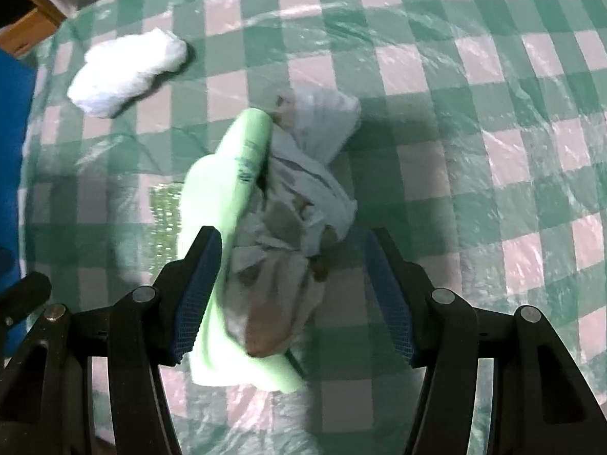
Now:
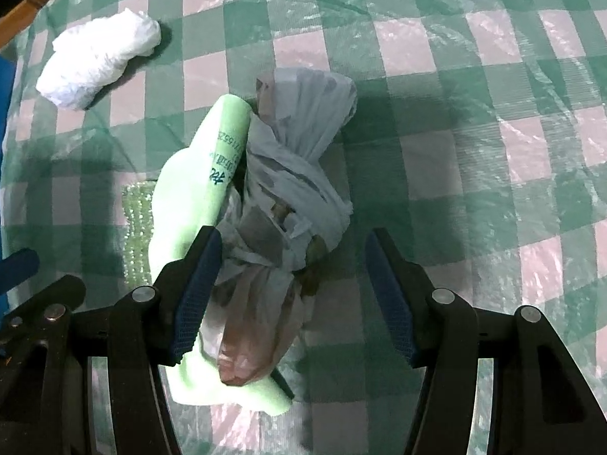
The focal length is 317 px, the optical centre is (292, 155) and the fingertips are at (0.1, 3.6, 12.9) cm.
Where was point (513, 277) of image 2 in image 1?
[497, 267]
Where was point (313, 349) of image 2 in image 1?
[323, 331]
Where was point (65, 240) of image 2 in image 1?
[89, 238]
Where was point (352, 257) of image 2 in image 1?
[357, 249]
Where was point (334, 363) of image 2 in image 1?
[342, 344]
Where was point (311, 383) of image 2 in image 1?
[321, 363]
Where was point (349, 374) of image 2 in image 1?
[355, 354]
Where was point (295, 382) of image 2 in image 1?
[307, 362]
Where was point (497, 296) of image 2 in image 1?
[483, 284]
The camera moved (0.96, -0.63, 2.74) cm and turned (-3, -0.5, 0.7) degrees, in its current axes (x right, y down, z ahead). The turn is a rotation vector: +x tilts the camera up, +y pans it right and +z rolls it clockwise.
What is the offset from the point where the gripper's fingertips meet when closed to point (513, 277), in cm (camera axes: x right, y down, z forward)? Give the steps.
Same point in image 1: (497, 267)
Lens distortion: too large to triangulate
Depth by eye ~ 12.9 cm
Right of the camera ~ 11.8 cm
Down from the camera ~ 6.5 cm
From the fingertips = (right, down, depth) - fingertips = (11.8, 6.5, 12.9) - (0.1, 3.6, 12.9) = (11.7, 2.9, 0.0) cm
Is that point where the fingertips would close? no
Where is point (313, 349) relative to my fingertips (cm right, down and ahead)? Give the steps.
Same point in image 1: (323, 331)
Lens distortion: too large to triangulate
Depth by eye ~ 14.1 cm
Right of the camera ~ 1.1 cm
Down from the camera ~ 10.0 cm
From the fingertips = (right, down, depth) - fingertips = (1.1, 10.0, 14.1) - (0.1, 3.6, 12.9) = (1.0, 6.4, 1.2) cm
Is that point where the fingertips would close? no
